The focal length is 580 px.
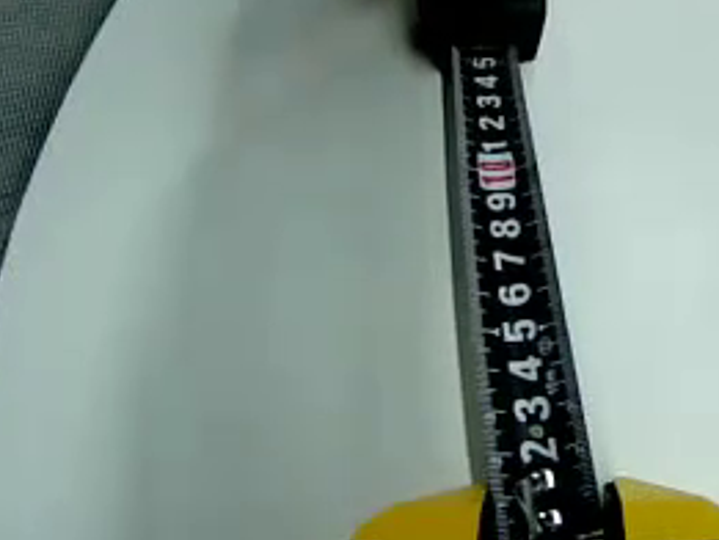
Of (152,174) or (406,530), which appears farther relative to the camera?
(152,174)

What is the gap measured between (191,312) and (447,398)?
84 mm

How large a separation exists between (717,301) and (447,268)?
0.076 metres

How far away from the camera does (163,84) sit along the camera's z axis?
0.241m

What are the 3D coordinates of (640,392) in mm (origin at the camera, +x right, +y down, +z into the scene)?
(68, 32, 131)

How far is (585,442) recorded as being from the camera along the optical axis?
0.118m

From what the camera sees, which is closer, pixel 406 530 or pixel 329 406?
pixel 406 530

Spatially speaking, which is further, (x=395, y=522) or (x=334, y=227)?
(x=334, y=227)

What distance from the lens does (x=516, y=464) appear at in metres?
0.120

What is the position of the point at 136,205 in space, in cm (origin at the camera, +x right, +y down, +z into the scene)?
(-8.5, -2.1, 20.7)

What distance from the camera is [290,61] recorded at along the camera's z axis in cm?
22.6

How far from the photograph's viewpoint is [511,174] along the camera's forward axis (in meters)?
0.159

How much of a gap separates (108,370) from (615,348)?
0.502 feet

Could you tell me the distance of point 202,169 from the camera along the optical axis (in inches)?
8.13

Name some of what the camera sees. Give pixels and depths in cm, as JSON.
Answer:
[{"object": "blade", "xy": [499, 224], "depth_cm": 15.2}]

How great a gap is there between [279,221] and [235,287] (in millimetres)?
25

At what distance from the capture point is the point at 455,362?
0.148 meters

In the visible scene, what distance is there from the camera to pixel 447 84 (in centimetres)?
19.0
